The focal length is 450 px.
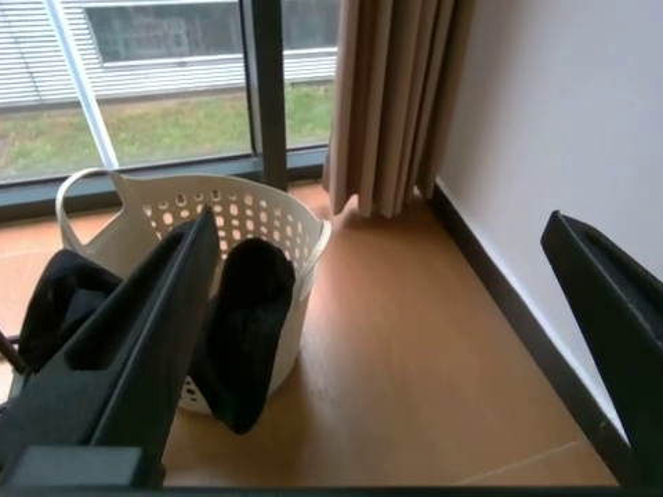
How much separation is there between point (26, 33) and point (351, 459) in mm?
1152

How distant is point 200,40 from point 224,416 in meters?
0.953

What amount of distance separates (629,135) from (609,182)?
8.1 cm

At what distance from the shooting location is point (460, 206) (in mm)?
1159

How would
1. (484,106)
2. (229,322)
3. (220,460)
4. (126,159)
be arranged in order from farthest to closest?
(126,159) > (484,106) > (220,460) > (229,322)

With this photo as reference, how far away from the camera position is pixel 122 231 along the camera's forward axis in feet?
2.782

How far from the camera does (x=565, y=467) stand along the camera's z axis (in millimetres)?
783

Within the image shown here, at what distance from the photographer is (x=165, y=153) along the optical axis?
132.5 cm

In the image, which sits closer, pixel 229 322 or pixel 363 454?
pixel 229 322

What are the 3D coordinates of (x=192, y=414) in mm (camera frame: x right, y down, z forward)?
(-254, 307, 837)

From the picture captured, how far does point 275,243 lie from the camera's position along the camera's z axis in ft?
3.125

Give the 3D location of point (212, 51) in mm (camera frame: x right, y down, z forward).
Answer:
(-309, -512, 1181)

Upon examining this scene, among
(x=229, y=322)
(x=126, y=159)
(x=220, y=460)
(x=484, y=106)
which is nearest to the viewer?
(x=229, y=322)

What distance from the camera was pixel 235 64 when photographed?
1220mm

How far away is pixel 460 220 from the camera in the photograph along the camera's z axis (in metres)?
1.162

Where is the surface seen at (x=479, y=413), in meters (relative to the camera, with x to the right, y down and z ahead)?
(0.287, 0.318, 0.854)

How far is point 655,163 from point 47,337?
915mm

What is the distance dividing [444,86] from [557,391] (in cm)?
73.7

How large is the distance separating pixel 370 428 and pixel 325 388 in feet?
0.384

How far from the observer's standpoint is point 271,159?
1.248 metres

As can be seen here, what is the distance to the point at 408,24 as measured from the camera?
3.090 ft

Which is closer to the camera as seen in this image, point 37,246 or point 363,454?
point 363,454

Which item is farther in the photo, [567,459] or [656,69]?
[567,459]
